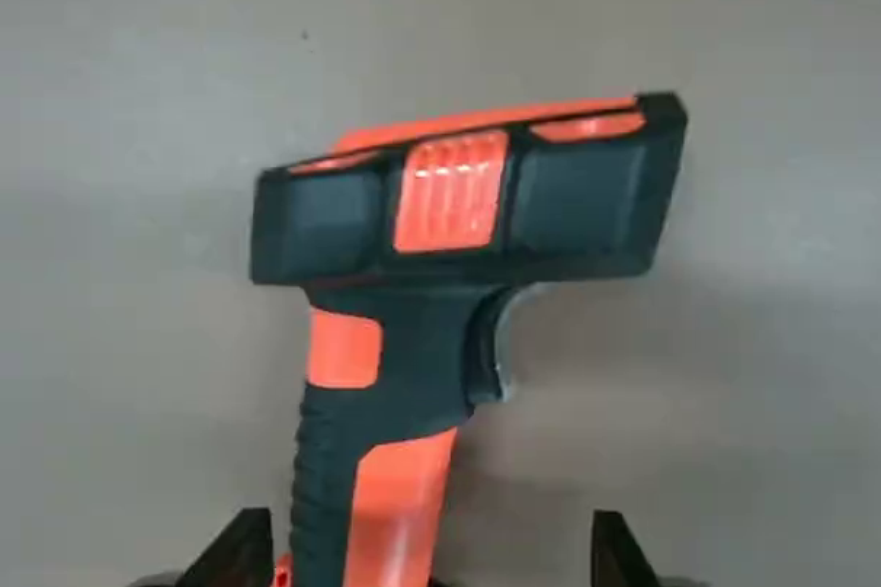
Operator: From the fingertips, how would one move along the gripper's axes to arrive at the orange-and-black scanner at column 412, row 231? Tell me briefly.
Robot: 2 mm left, 77 mm up and 26 mm back.
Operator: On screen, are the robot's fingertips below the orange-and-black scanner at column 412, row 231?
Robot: Yes.
